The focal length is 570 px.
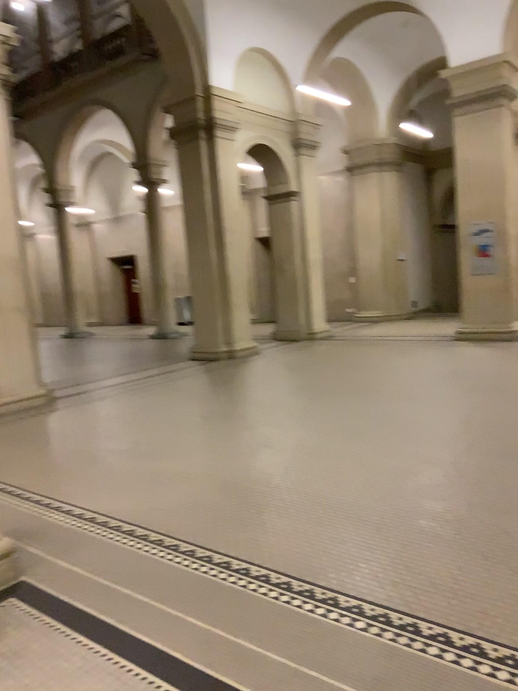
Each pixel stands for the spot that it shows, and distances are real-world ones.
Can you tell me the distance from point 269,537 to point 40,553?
4.19 ft

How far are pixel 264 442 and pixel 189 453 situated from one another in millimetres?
647

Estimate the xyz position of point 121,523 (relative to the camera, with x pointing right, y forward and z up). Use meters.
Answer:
(-0.83, 3.48, -1.13)

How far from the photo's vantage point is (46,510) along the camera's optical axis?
3811mm

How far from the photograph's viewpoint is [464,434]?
4.64 meters

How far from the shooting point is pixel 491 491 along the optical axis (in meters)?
3.52

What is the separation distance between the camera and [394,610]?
238cm

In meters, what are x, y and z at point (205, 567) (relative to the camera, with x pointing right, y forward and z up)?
(-0.27, 2.88, -1.15)

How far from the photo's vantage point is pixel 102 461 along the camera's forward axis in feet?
15.3

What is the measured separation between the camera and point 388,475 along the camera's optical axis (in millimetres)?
3938

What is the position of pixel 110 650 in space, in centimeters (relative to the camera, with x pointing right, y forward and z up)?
(-58, 227, -124)

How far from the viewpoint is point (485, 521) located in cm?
314

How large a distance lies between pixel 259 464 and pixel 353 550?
1.55 metres

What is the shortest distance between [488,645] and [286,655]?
752 mm

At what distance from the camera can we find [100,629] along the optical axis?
242cm

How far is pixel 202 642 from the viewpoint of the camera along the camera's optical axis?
89.6 inches
